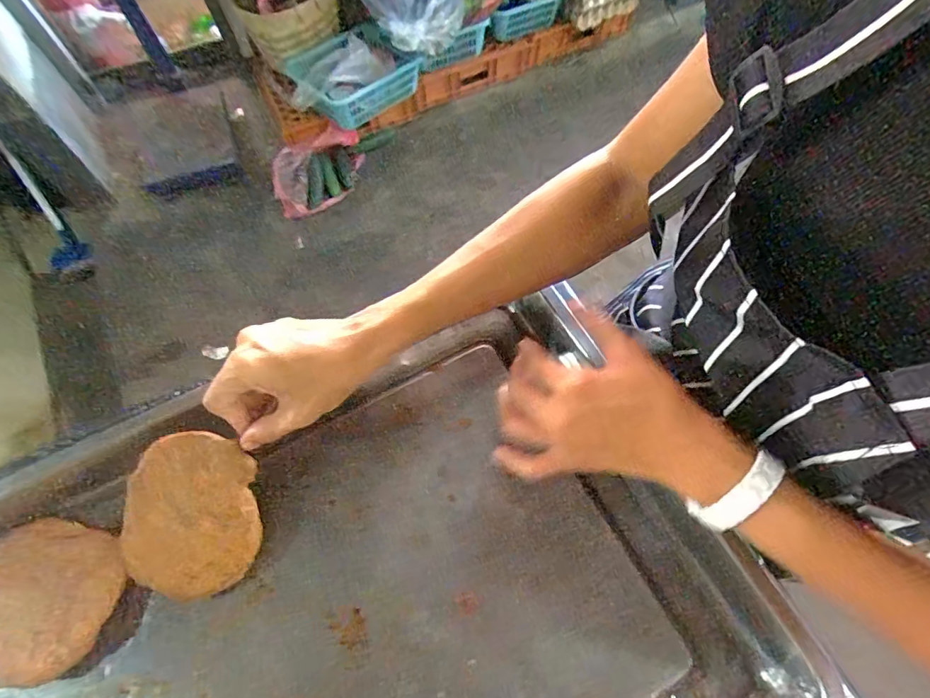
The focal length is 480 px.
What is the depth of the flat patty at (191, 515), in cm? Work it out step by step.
Edge pixels: (191, 431), (191, 600)
Actual size ≈ 11.8 cm
Apparent size = 600 - 431 = 169 px
Depth = focal length · actual size / apparent size = 480 · 11.8 / 169 = 33.5 cm
